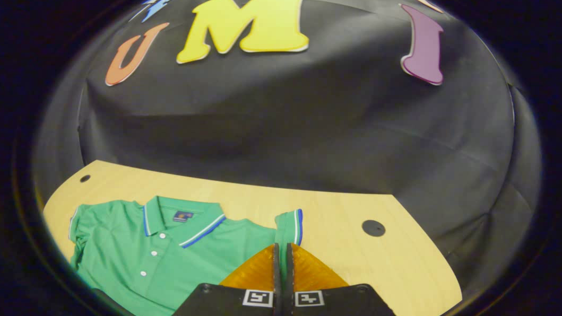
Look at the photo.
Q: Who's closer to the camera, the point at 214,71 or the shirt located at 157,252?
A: The shirt located at 157,252.
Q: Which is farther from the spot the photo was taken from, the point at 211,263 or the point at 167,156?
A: The point at 167,156.
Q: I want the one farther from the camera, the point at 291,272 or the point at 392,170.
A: The point at 392,170.
